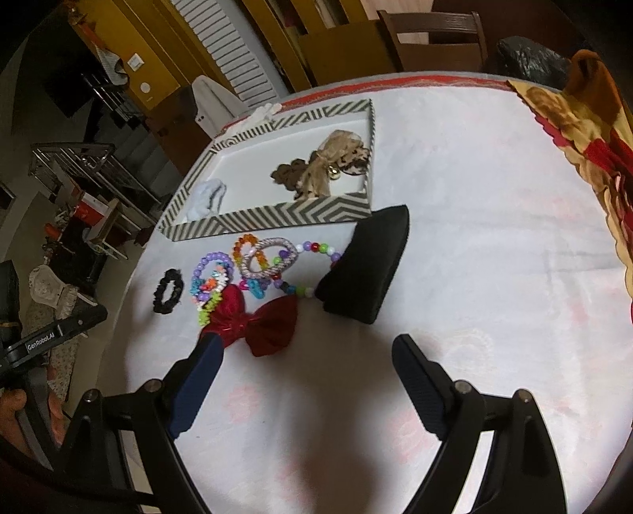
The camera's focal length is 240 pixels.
Depth reading at the black scrunchie (centimeters)? Not visible? Then just say 'n/a'.
31.2 cm
Say whether point (165,395) is located less than 5 cm from the camera that shot this. (Y/N)
N
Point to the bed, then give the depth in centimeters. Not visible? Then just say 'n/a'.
n/a
I'd like the distance from the camera to the striped tray located at (276,220). Use centimeters. Not visible? Then just say 'n/a'.
25.7 cm
